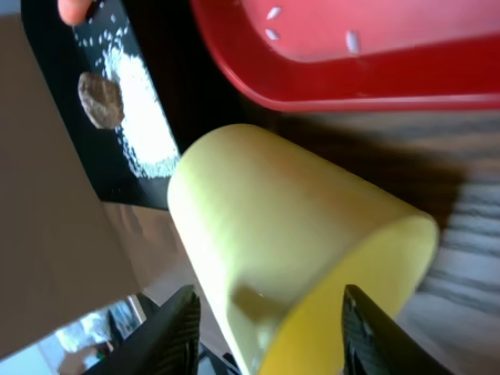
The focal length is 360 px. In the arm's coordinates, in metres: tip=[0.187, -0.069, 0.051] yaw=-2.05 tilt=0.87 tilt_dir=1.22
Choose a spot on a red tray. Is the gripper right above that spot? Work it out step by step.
Red tray: at (478, 41)
Going straight down, the gripper lands at: (269, 303)
Offset right in the image ~ 0.013 m
Offset up in the image ~ 0.062 m
Image right, in the arm's axes = (cos(yaw), sin(yaw)) = (cos(-2.05), sin(-2.05)) = (-0.461, -0.887)
Image up, in the arm's axes = (-sin(yaw), cos(yaw)) = (0.887, -0.461)
Move = offset right * image right + offset up * image up = 0.013 * (-0.461, -0.887) + 0.062 * (0.887, -0.461) = (0.049, -0.040) m
Goal = tip + move = (0.187, -0.069) + (0.049, -0.040) = (0.236, -0.109) m
Length of the move = sqrt(0.049**2 + (-0.040)**2) = 0.063 m
Lined up (within 0.02 m)? 0.063 >= 0.02, so no
